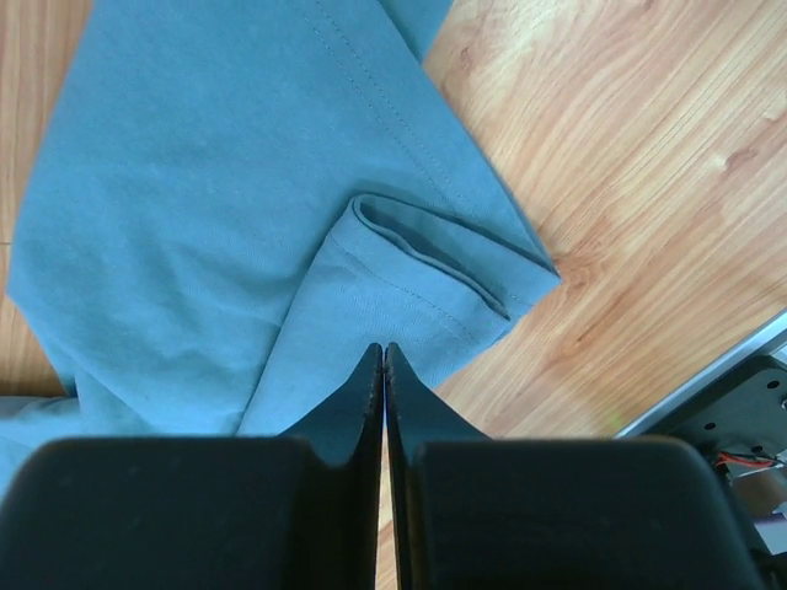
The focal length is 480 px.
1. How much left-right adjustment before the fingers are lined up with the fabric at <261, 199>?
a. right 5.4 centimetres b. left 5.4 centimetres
b. left 5.4 centimetres
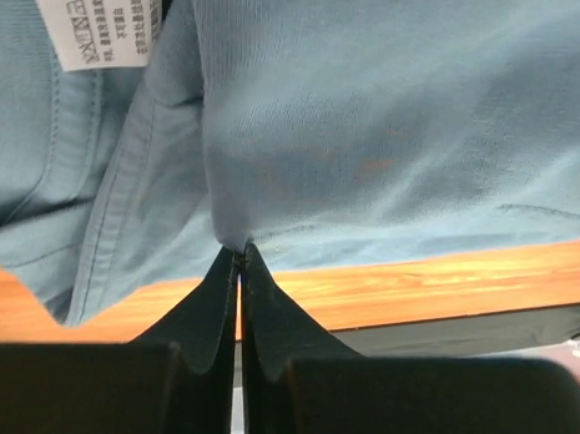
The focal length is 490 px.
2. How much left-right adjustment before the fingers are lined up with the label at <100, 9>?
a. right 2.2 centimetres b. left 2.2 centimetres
b. left 2.2 centimetres
